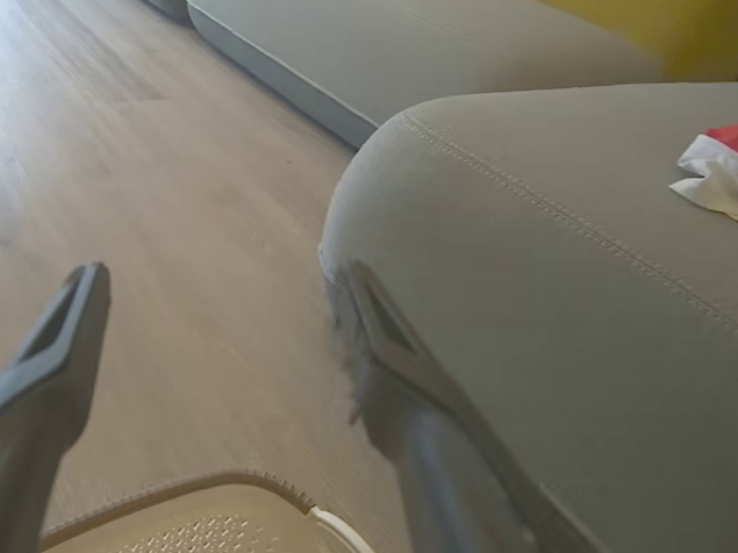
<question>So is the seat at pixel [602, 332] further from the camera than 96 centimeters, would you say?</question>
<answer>No.</answer>
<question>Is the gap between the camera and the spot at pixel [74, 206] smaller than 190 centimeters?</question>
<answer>Yes.</answer>
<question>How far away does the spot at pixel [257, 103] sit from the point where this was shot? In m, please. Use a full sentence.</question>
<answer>The distance from the camera to the spot at pixel [257, 103] is 1.375 meters.</answer>
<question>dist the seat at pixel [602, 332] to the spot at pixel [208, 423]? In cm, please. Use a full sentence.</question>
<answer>Taking depth into account, the seat at pixel [602, 332] and the spot at pixel [208, 423] are 40.8 centimeters apart.</answer>
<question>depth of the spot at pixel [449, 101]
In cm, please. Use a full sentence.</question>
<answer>The depth of the spot at pixel [449, 101] is 65.0 centimeters.</answer>
